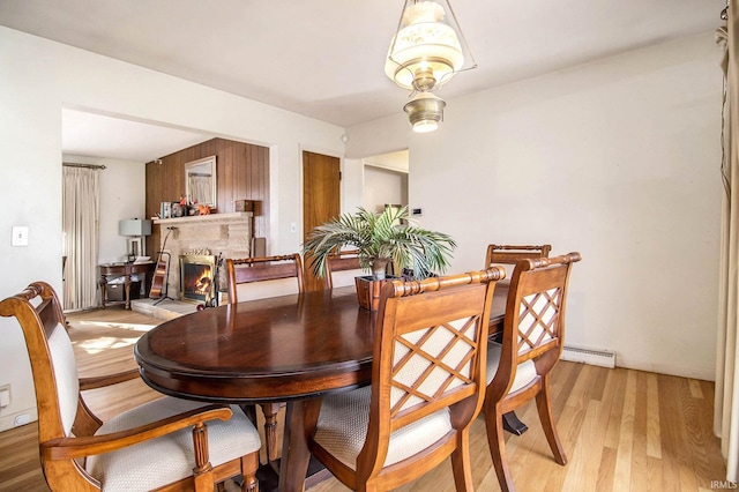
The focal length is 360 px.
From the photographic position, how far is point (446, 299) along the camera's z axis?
100cm

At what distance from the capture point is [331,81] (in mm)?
3100

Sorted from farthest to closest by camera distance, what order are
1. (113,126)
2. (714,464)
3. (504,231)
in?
(113,126), (504,231), (714,464)

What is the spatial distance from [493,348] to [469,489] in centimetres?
71

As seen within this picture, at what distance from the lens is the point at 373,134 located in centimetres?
424

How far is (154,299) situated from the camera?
221 inches

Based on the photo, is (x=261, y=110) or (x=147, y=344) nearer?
(x=147, y=344)

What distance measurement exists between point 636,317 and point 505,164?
5.34 ft

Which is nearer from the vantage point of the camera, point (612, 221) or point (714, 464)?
point (714, 464)

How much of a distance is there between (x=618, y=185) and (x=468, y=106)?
1.51 metres

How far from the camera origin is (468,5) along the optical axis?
2049mm

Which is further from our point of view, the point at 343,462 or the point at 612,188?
the point at 612,188

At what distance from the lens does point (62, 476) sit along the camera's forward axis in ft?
2.72

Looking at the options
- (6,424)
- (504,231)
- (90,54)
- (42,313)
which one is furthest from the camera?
(504,231)

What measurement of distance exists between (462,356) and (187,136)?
502 centimetres

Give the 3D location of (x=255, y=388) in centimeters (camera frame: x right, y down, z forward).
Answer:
(-29, 36, 91)

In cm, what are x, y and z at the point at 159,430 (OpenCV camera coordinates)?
(-52, 46, 88)

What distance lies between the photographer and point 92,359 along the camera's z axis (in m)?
3.16

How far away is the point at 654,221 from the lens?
8.71 ft

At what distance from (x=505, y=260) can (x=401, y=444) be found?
184cm

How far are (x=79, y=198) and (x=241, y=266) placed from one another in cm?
527

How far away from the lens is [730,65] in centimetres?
156

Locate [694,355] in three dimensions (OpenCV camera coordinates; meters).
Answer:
(2.32, 0.78, 2.54)
